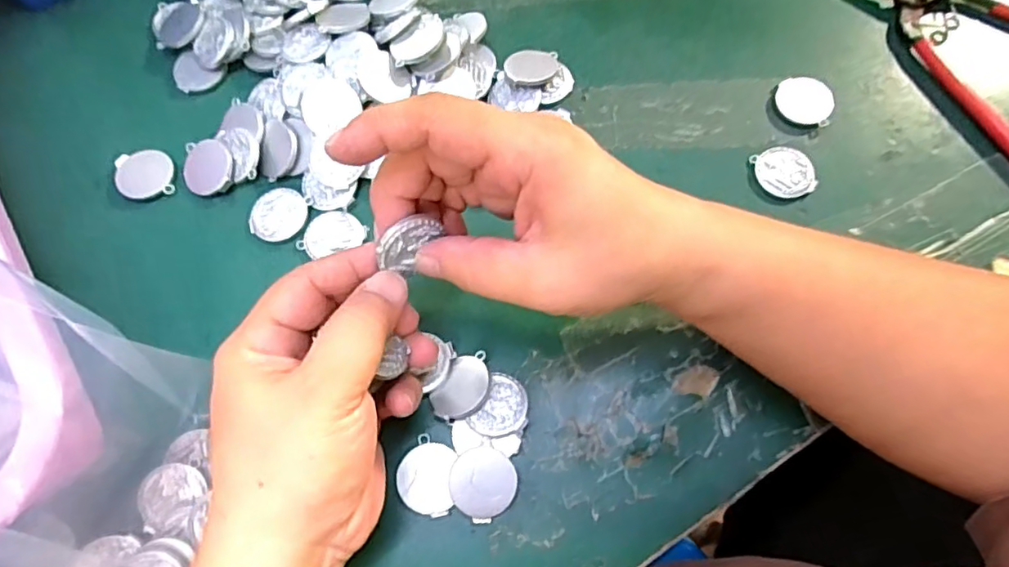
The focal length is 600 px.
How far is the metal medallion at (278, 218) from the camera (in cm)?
31.1
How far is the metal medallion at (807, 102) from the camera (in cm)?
32.7
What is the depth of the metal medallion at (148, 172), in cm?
32.2
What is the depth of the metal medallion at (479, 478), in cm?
25.9
